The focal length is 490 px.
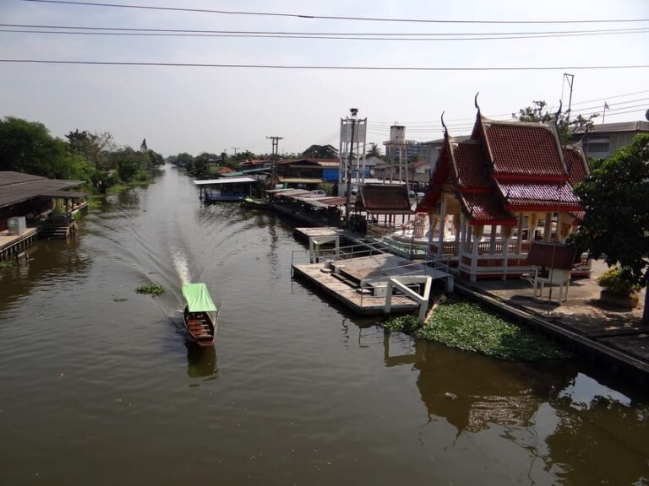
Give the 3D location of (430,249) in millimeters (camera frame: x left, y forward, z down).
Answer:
(-5535, 25375, 331)

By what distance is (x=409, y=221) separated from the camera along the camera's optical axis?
38.8 metres

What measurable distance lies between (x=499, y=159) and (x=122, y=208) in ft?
160

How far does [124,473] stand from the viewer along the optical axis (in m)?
9.80

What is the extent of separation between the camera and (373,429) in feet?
38.0

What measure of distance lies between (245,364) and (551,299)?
39.7ft

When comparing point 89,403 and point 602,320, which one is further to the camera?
point 602,320

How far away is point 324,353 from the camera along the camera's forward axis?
633 inches

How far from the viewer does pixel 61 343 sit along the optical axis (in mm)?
16250

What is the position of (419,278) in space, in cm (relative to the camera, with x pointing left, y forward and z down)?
(-401, 2053, 152)

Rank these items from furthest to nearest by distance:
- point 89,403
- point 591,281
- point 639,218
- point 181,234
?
1. point 181,234
2. point 591,281
3. point 639,218
4. point 89,403

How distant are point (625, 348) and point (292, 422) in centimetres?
997

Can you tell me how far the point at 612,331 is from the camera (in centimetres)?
1566

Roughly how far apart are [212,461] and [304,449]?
6.51ft

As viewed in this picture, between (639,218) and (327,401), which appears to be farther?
(639,218)

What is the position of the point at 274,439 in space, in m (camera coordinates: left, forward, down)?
(1.15, 11.09, 4.48)

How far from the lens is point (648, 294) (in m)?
15.9

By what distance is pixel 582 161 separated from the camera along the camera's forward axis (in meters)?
23.9

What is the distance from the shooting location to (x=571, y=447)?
11.1 m

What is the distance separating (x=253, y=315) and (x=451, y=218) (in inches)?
899

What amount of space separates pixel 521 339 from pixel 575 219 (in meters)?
9.09

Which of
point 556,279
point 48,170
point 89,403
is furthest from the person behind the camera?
point 48,170
